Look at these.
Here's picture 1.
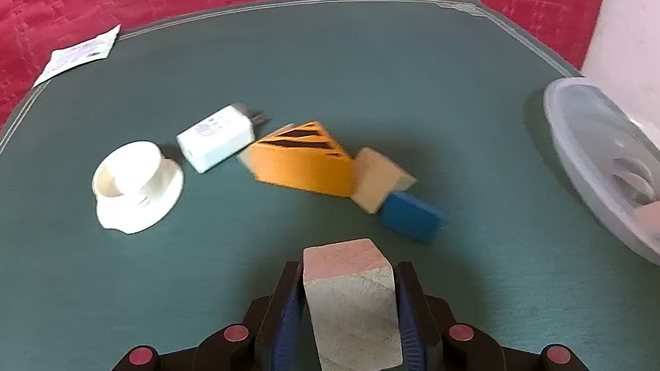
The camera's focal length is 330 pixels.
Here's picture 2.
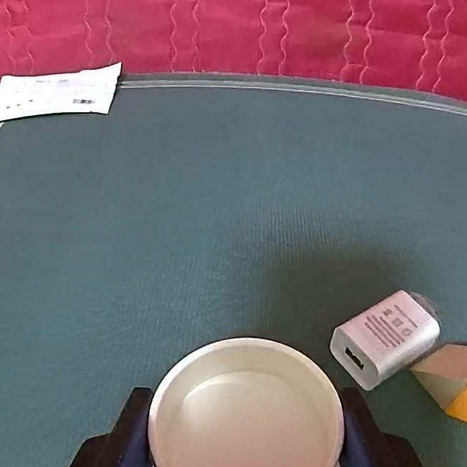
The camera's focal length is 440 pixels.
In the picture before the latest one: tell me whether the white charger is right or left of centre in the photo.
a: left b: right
a
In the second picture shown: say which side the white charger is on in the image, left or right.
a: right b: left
a
